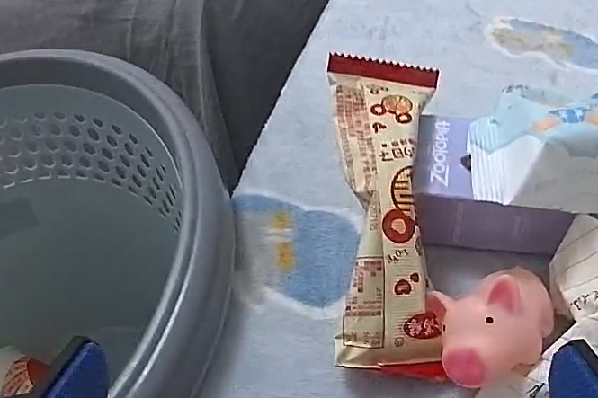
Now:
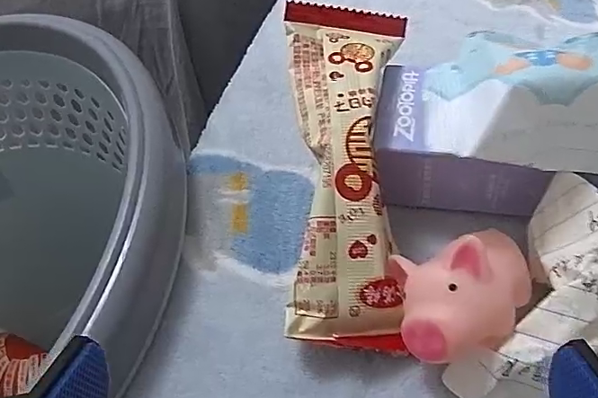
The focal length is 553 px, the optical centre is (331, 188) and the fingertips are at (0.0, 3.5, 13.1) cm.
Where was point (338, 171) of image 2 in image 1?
[384, 216]
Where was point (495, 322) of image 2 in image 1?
[525, 351]
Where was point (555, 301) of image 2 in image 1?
[576, 331]
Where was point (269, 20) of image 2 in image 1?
[300, 63]
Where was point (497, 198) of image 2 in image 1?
[521, 237]
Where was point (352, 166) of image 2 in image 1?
[397, 211]
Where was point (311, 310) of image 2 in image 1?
[358, 341]
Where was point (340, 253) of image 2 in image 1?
[387, 290]
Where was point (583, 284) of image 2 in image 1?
out of view
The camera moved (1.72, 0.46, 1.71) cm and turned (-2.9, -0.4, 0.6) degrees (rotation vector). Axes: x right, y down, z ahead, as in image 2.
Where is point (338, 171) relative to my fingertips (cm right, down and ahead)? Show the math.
In image 1: (384, 216)
Lens distortion: small
With the camera's turn undone = (384, 216) rotated by (2.9, 0.4, -0.6) degrees = (388, 187)
Disparity in x = 388 − 338 = 50 px
Pixels from centre = 388 − 331 = 57 px
Depth = (focal length × move right − pixels from centre × move ahead) / disparity = (553 × 1.72 − 57 × 1.71) / 50 = (951.16 − 97.47) / 50 = 853.69 / 50 = 17.1 cm
Right of the camera = (x − centre x) × depth / focal length = (338 − 331) × 17.1 / 553 = 0.2 cm
Down from the camera = (y − centre y) × depth / focal length = (171 − 188) × 17.1 / 553 = -0.5 cm
From the fingertips = (right, down, depth) − fingertips = (0.2, -0.5, 17.1) − (0.0, 3.5, 13.1) = (0.2, -4.0, 4.0) cm
Between the fingers? no
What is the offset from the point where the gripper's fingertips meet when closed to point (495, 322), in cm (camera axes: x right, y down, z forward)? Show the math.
In image 1: (525, 351)
Lens distortion: too large to triangulate
Depth ≈ 14.6 cm
Right of the camera ≈ 4.6 cm
Down from the camera ≈ 3.7 cm
From the fingertips = (right, down, depth) − fingertips = (4.6, 3.7, 14.6) − (0.0, 3.5, 13.1) = (4.6, 0.2, 1.5) cm
Between the fingers? maybe
